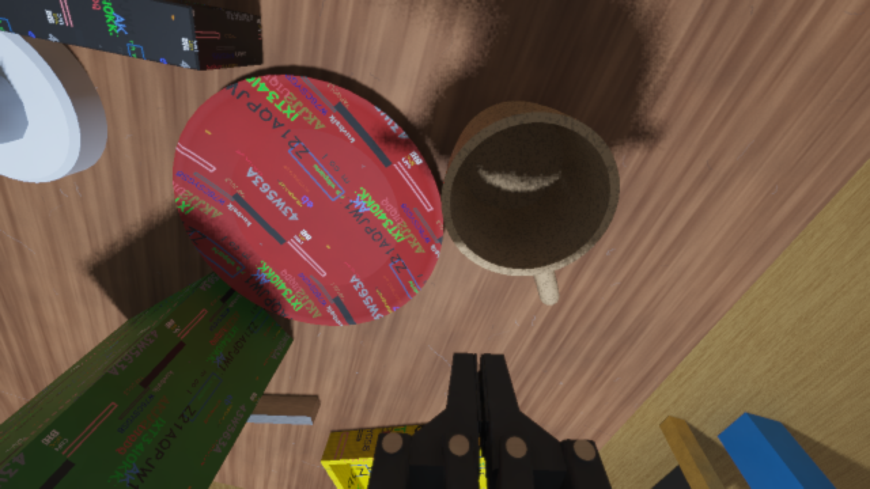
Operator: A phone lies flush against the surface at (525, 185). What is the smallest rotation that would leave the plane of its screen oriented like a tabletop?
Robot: 0 degrees
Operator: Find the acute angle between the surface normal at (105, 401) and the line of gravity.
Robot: 90 degrees
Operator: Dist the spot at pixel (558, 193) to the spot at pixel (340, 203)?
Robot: 13 centimeters
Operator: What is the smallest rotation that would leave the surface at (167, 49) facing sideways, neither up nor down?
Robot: 90 degrees
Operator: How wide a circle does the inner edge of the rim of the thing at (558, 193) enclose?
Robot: 6 centimeters
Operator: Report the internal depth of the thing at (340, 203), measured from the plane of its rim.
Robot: 1 centimeter
